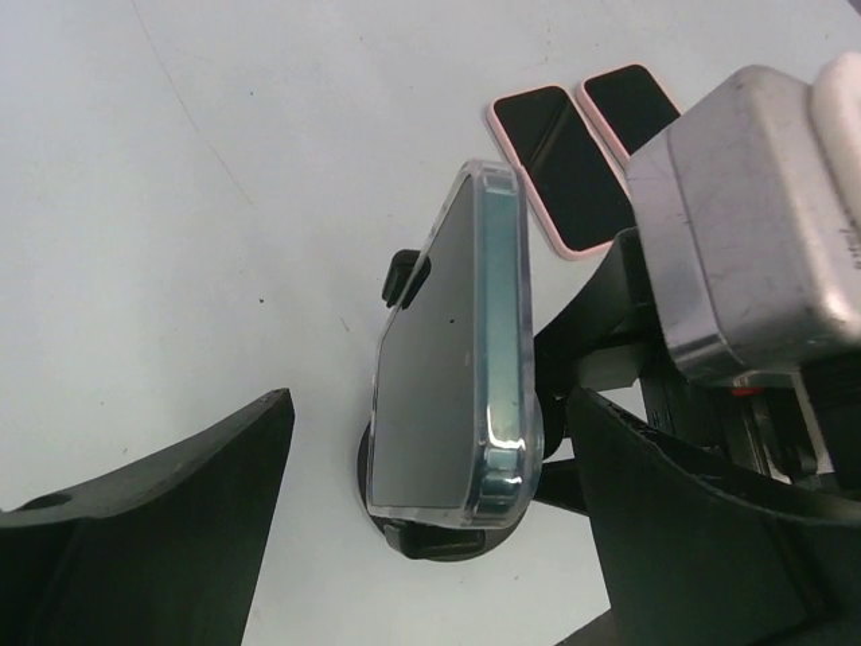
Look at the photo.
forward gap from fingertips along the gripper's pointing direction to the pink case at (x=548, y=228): 0.23 metres
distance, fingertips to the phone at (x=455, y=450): 0.05 metres
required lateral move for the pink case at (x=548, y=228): Right
